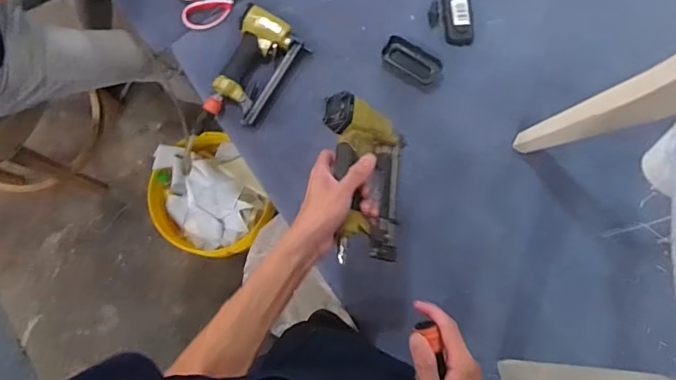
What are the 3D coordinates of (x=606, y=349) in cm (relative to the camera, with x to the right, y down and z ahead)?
(43.4, 25.8, 77.9)

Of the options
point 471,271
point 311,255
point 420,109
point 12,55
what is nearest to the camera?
point 311,255

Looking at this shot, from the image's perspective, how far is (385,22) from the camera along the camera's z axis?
0.914 metres

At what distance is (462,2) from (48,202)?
1501 mm

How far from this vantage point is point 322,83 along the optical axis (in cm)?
88.5

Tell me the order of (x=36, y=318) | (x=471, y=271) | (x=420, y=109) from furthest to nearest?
(x=36, y=318)
(x=420, y=109)
(x=471, y=271)

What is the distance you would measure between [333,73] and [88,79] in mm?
620

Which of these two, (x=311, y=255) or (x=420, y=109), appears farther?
(x=420, y=109)

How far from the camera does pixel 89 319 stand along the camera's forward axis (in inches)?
65.68

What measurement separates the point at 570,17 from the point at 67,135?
5.593ft

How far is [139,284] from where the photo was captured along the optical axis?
167.3cm

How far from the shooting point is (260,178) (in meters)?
0.904

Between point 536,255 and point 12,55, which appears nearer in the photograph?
point 536,255

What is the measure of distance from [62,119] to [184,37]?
43.91 inches

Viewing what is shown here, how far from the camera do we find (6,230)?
1.665 meters

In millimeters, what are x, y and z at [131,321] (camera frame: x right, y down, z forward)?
(-718, 460, 1681)

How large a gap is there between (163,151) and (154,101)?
487 millimetres

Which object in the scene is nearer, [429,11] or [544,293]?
[544,293]

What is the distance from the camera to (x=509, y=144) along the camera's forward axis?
2.833 ft

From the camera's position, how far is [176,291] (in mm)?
1692

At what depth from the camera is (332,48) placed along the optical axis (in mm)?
899

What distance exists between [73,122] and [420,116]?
57.78 inches

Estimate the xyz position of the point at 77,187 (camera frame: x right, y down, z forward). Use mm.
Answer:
(-898, -8, 1659)
